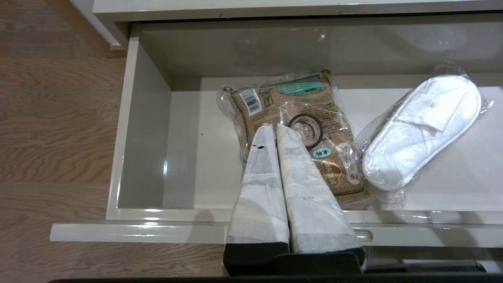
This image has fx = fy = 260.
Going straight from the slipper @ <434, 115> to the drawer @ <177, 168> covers 19 in.
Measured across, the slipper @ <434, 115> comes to 4 in.
